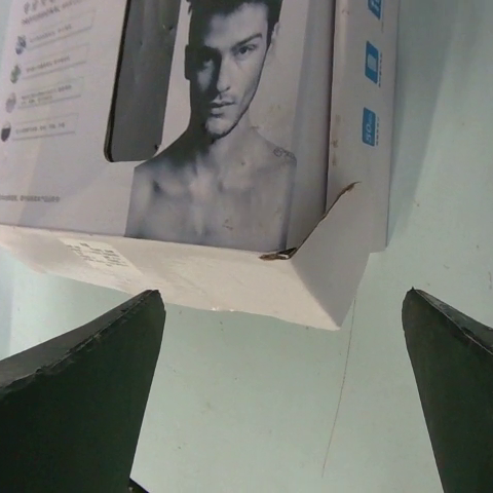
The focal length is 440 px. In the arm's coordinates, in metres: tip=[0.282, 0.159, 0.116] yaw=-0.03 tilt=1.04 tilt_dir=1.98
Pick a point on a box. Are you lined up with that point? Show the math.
Box: pixel (145, 100)
Going straight down, the gripper lands at: (398, 282)
Offset right in the picture ≈ -0.097 m
Offset up in the picture ≈ 0.091 m
Picture right, in the arm's axes = (cos(yaw), sin(yaw)) = (cos(-0.03), sin(-0.03)) = (1.000, -0.030)
Picture up, in the arm's axes = (-sin(yaw), cos(yaw)) = (0.030, 1.000)
Move = offset right * picture right + offset up * picture up = -0.097 * (1.000, -0.030) + 0.091 * (0.030, 1.000) = (-0.094, 0.094) m
Goal = tip + move = (0.282, 0.159) + (-0.094, 0.094) = (0.188, 0.253) m
Length of the move = sqrt((-0.094)^2 + 0.094^2) = 0.133 m
Lined up (within 0.02 m)? 0.133 >= 0.02, so no
